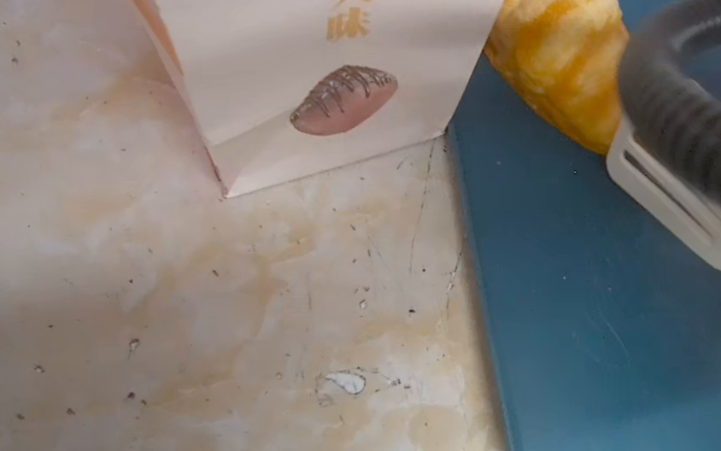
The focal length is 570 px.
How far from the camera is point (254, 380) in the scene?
250 millimetres

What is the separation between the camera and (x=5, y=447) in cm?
23.4

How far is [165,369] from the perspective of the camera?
248mm

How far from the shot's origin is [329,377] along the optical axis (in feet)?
0.830

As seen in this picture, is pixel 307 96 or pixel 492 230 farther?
pixel 492 230

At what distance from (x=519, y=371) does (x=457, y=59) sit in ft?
0.438

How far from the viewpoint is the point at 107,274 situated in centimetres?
25.7

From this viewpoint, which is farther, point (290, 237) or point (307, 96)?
point (290, 237)

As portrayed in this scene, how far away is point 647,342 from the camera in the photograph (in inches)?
10.58

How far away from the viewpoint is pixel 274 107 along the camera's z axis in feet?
0.729

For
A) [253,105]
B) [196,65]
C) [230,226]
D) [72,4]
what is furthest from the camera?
[72,4]

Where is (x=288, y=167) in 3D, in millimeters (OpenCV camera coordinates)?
(-28, -22, 266)

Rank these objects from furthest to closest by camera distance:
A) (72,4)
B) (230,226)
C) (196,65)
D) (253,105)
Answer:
(72,4) → (230,226) → (253,105) → (196,65)

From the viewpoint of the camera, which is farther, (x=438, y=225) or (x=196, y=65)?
(x=438, y=225)

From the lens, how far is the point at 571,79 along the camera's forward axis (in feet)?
0.806

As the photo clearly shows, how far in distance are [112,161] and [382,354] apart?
0.135 m

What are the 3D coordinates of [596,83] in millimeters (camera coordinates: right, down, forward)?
(105, -59, 244)

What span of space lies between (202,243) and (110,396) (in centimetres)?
6.5

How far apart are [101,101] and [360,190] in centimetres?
11.2

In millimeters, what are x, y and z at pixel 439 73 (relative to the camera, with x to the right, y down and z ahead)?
(35, -58, 243)

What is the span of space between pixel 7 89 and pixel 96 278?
3.22 inches

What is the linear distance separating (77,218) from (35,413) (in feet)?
0.235

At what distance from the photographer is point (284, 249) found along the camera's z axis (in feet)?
0.881
